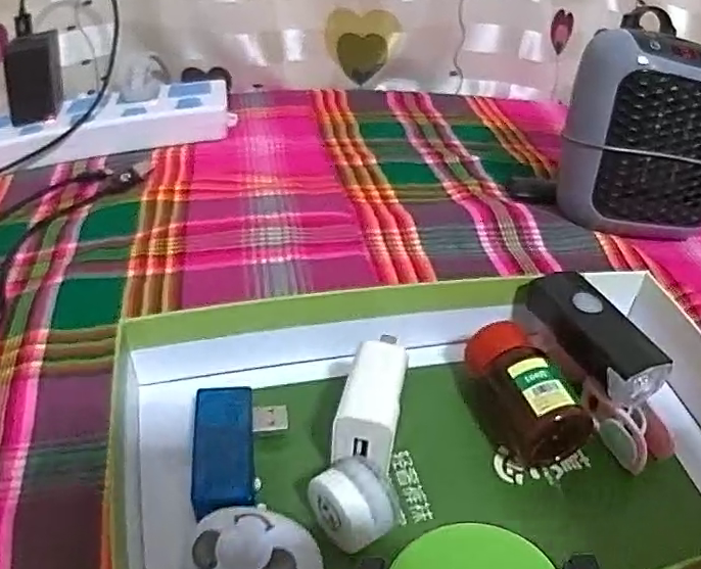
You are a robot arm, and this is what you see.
pixel x=387, y=8 observed depth	52.3 cm
range pixel x=295, y=514 to pixel x=253, y=96	42.0 cm
pixel x=305, y=180 z distance from camera	40.9 cm
depth at pixel x=477, y=498	21.1 cm
line length pixel x=387, y=8 to pixel x=305, y=180	21.8 cm
pixel x=253, y=96 depth from viewpoint	53.8 cm
depth to pixel x=295, y=514	20.3 cm
nearest to cam (pixel x=470, y=446|pixel x=205, y=286)	pixel x=470, y=446
